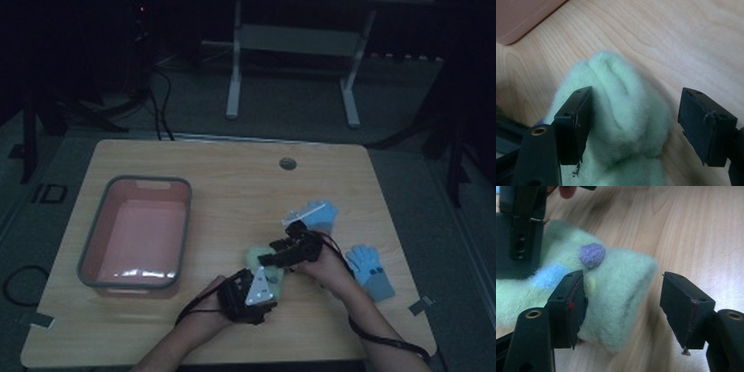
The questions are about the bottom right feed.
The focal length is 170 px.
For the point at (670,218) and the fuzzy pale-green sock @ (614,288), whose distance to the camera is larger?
the point at (670,218)
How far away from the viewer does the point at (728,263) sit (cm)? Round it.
13 cm
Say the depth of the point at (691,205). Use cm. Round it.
16 cm
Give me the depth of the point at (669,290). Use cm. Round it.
9 cm
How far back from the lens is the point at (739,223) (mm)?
145 mm
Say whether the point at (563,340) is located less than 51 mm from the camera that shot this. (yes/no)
no
